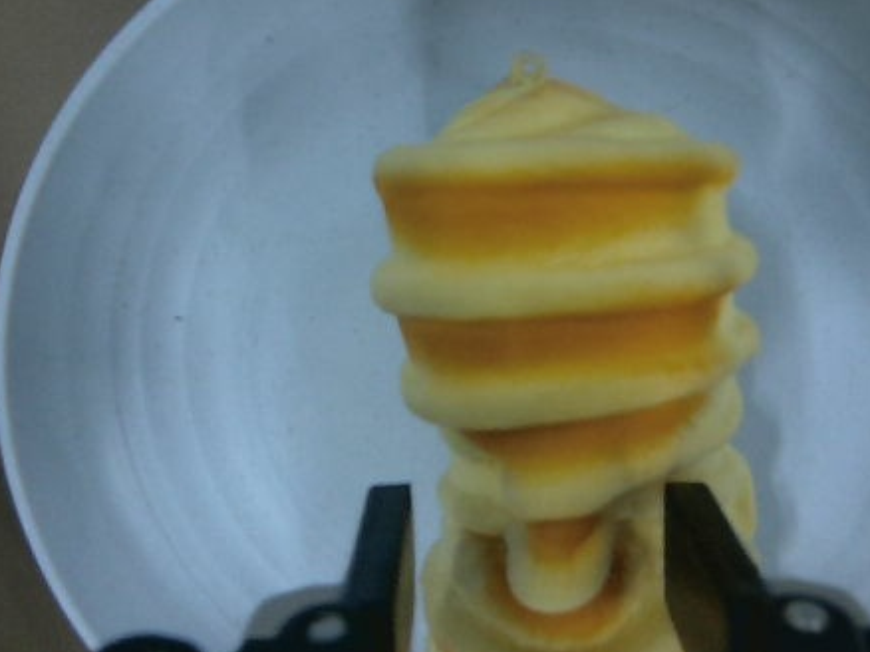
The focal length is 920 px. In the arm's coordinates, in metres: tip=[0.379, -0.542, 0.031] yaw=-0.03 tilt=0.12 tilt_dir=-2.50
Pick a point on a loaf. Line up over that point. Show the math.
Loaf: pixel (555, 307)
Where the gripper would land: (536, 537)
Gap right in the image ≈ 0.004 m
Gap up in the image ≈ 0.046 m
Image right, in the arm's axes = (cos(yaw), sin(yaw)) = (cos(-0.03), sin(-0.03)) = (1.000, -0.030)
Image up, in the arm's axes = (-sin(yaw), cos(yaw)) = (0.030, 1.000)
Move = gap right * image right + gap up * image up = 0.004 * (1.000, -0.030) + 0.046 * (0.030, 1.000) = (0.005, 0.046) m
Target = tip + move = (0.379, -0.542) + (0.005, 0.046) = (0.384, -0.496) m
Length of the move = sqrt(0.005^2 + 0.046^2) = 0.046 m
Lined up before the move (within 0.02 m)? 0.046 >= 0.02, so no
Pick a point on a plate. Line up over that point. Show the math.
Plate: pixel (227, 287)
Where the gripper would land: (536, 537)
Gap right in the image ≈ -0.063 m
Gap up in the image ≈ 0.036 m
Image right, in the arm's axes = (cos(yaw), sin(yaw)) = (cos(-0.03), sin(-0.03)) = (1.000, -0.030)
Image up, in the arm's axes = (-sin(yaw), cos(yaw)) = (0.030, 1.000)
Move = gap right * image right + gap up * image up = -0.063 * (1.000, -0.030) + 0.036 * (0.030, 1.000) = (-0.062, 0.038) m
Target = tip + move = (0.379, -0.542) + (-0.062, 0.038) = (0.317, -0.504) m
Length of the move = sqrt((-0.062)^2 + 0.038^2) = 0.073 m
Lined up before the move (within 0.02 m)? 0.073 >= 0.02, so no
